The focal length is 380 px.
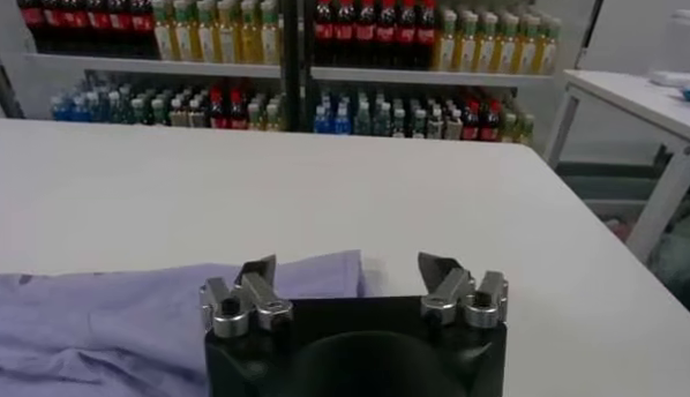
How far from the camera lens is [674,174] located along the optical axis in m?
0.835

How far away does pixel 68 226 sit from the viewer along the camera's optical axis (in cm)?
41.7

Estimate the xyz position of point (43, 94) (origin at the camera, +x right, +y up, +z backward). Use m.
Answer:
(-1.135, 0.392, -1.476)

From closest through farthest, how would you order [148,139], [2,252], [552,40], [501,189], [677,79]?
[2,252] → [501,189] → [148,139] → [677,79] → [552,40]

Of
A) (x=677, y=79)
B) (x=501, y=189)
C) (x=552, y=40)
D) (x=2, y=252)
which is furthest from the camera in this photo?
(x=552, y=40)

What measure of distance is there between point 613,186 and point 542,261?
228.2cm

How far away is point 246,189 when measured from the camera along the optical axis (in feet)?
1.627

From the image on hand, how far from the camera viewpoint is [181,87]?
1623mm

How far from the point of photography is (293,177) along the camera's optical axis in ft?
1.730

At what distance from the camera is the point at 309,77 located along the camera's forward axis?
1368 millimetres

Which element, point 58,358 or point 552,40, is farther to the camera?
point 552,40

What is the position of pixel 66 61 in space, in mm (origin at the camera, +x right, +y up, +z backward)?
(-969, 475, -1364)

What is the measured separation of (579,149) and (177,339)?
2451 millimetres

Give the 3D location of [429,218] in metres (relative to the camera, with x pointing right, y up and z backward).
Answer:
(0.102, -0.024, -0.454)

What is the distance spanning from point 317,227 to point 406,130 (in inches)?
44.97

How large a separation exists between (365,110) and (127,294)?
1.206 metres

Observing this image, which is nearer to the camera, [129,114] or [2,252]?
[2,252]

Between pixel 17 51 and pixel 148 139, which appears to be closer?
pixel 148 139

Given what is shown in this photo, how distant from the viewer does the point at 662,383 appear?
0.277 metres

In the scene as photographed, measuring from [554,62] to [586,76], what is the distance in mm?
226

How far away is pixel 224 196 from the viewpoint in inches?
18.91

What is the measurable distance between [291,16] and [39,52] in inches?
36.12

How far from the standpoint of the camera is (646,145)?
85.68 inches
